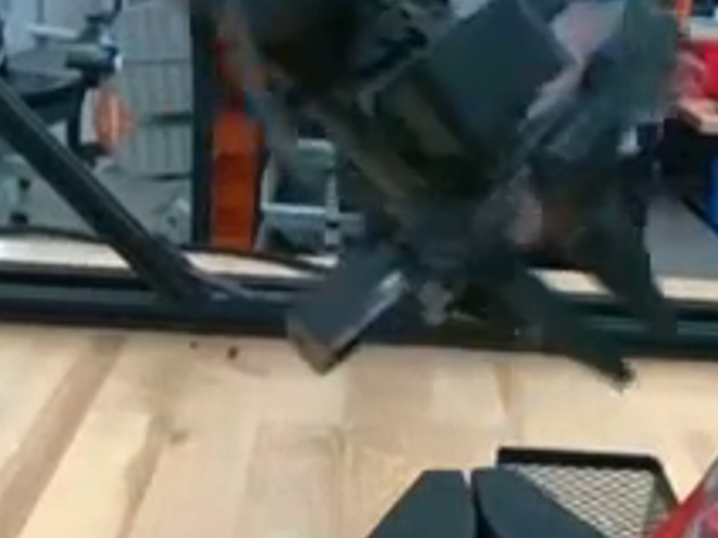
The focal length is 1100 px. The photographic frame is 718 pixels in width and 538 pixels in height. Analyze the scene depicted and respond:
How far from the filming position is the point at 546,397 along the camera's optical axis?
648 mm

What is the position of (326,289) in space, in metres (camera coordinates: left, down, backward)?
(0.011, 0.007, -0.368)

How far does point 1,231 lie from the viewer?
2.876 ft

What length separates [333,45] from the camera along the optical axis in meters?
0.361

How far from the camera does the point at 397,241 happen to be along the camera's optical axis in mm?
374

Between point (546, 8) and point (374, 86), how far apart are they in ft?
0.199

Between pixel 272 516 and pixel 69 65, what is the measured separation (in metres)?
3.303

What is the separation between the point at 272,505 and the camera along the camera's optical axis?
506mm

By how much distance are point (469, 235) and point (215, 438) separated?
248 millimetres

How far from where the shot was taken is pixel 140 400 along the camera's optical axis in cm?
60.9

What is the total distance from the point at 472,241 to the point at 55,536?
230mm

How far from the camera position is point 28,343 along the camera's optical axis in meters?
0.683

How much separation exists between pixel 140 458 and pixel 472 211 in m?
0.250

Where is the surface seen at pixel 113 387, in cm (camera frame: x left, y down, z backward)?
(14.1, 6.8, -62.7)

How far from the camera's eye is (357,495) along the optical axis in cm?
52.1

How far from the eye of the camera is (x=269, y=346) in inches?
27.51

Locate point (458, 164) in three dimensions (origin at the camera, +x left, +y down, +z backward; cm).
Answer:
(-3.3, -3.4, -36.4)
